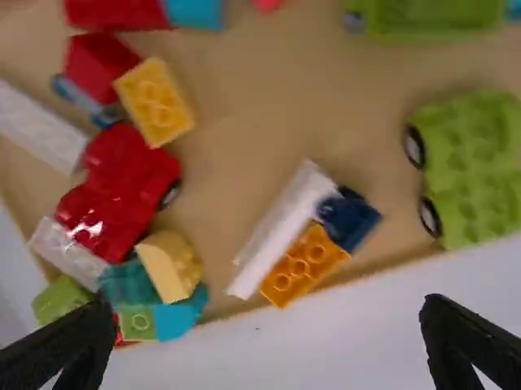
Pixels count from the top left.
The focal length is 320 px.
Relative to the gripper's fingertips, the more distant of the blue block located at x=176, y=318 and the red block located at x=98, y=60 is the red block.
In order to be centred horizontally, the yellow block located at x=151, y=95 would have to be shifted to the right.
The blue block located at x=176, y=318 is the target; the vertical direction the yellow block located at x=151, y=95 needs to travel in the image is down.
